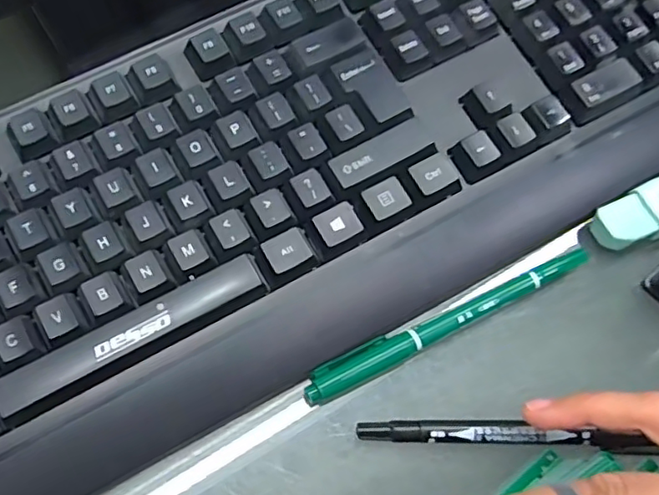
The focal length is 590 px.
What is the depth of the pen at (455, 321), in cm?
25.7
